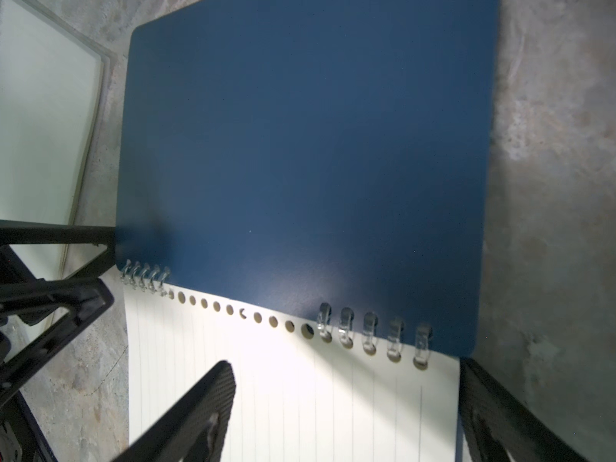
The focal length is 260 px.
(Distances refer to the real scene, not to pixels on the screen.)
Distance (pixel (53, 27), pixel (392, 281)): 32.5 centimeters
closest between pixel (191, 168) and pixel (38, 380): pixel (191, 168)
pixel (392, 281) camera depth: 9.8 centimeters
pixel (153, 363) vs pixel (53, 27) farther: pixel (53, 27)
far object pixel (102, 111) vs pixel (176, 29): pixel (102, 111)
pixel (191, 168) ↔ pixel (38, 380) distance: 29.4 centimeters
